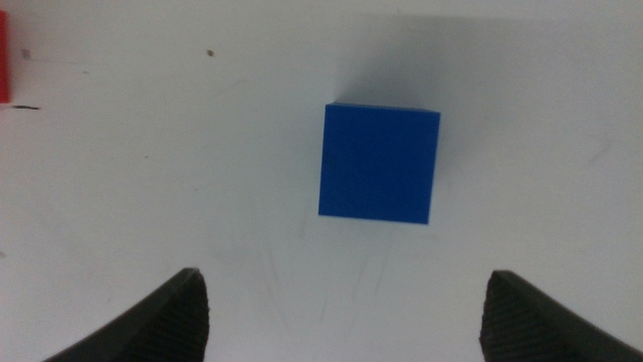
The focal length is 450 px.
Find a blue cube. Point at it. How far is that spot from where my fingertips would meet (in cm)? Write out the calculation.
Where the fingertips would meet: pixel (342, 305), depth ≈ 11.9 cm
Blue cube: pixel (380, 139), depth ≈ 19.6 cm
Ahead = object depth - fingertip depth = 19.6 - 11.9 = 7.7 cm
Right of the fingertips ≈ 2.1 cm
Down from the fingertips ≈ -5.1 cm
Straight-line distance = √(ahead² + right² + down²) = √(7.7² + 2.1² + (-5.1)²) = 9.5 cm
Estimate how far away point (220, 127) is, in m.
0.252
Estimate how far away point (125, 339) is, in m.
0.082
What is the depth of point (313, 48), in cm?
24.0
